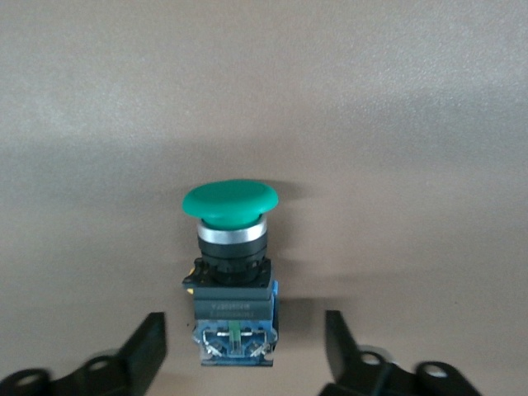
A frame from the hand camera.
What's the real length of the green-capped button, longest dimension?
Answer:
4 cm
